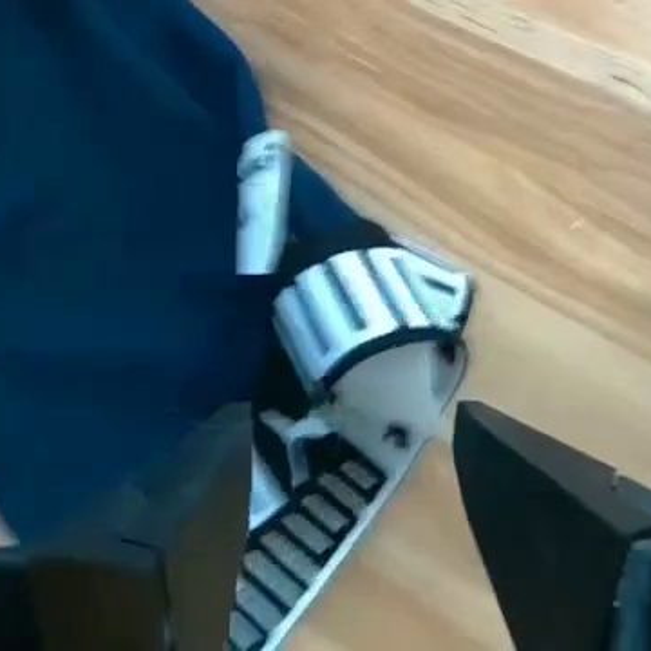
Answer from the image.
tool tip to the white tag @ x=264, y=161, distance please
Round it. Something like 0.12 metres.
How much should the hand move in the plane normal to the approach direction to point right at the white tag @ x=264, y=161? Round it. It's 0.02 metres left and 0.04 metres up.
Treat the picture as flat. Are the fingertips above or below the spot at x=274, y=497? In the picture, the fingertips are above the spot at x=274, y=497.
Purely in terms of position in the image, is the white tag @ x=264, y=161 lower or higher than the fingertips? The white tag @ x=264, y=161 is higher in the image.
